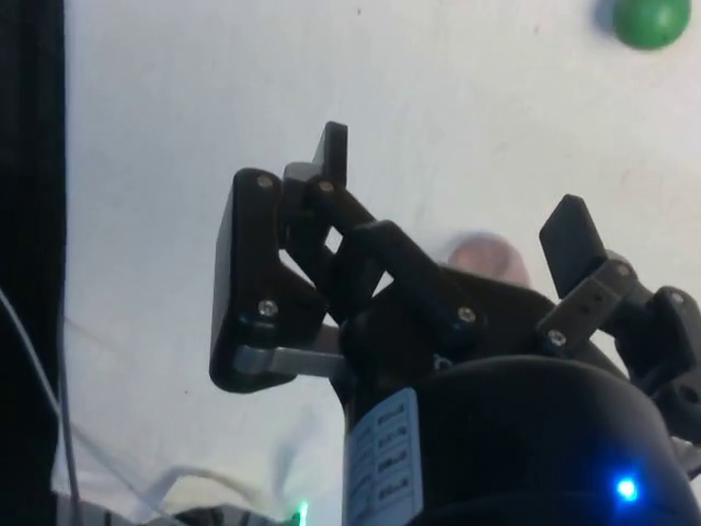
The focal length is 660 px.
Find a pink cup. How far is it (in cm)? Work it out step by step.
Position in the image: (481, 258)
Opposite edges: (456, 247), (524, 264)
Span in pixels = √((524 - 456)² + (264 - 247)²) = 70 px
Real span ≈ 5.7 cm
Depth = focal length · real span / span in pixels = 660 · 5.7 / 70 = 53.7 cm
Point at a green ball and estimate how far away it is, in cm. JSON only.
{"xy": [650, 19], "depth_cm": 39.5}
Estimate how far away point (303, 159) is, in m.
0.49
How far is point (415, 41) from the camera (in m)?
0.43
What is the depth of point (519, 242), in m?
0.53
